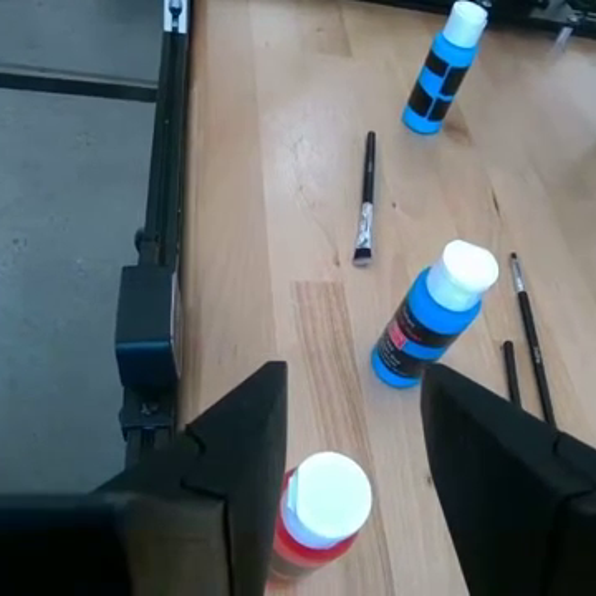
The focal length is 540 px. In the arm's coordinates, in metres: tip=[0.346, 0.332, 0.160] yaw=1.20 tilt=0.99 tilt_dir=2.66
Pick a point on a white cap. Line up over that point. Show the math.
White cap: at (330, 487)
Where the gripper would land: (305, 488)
Gap right in the picture ≈ 0.009 m
Gap up in the picture ≈ 0.000 m
Picture right, in the arm's axes = (cos(yaw), sin(yaw)) = (cos(1.20), sin(1.20)) = (0.362, 0.932)
Picture up, in the arm's axes = (-sin(yaw), cos(yaw)) = (-0.932, 0.362)
Move = gap right × picture right + gap up × picture up = 0.009 × (0.362, 0.932) + 0.000 × (-0.932, 0.362) = (0.003, 0.008) m
New position = tip + move = (0.346, 0.332) + (0.003, 0.008) = (0.349, 0.340) m
Distance to move = √(0.003² + 0.008²) = 0.009 m
Lined up to begin with (within 0.02 m)? 0.009 < 0.02, so yes
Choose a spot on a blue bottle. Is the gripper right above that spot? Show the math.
Blue bottle: at (436, 313)
Where the gripper would land: (305, 488)
Gap right in the picture ≈ 0.066 m
Gap up in the picture ≈ 0.092 m
Picture right, in the arm's axes = (cos(yaw), sin(yaw)) = (cos(1.20), sin(1.20)) = (0.362, 0.932)
Picture up, in the arm's axes = (-sin(yaw), cos(yaw)) = (-0.932, 0.362)
Move = gap right × picture right + gap up × picture up = 0.066 × (0.362, 0.932) + 0.092 × (-0.932, 0.362) = (-0.062, 0.095) m
New position = tip + move = (0.346, 0.332) + (-0.062, 0.095) = (0.284, 0.427) m
Distance to move = √((-0.062)² + 0.095²) = 0.113 m
Lined up (within 0.02 m)? 0.113 ≥ 0.02, so no
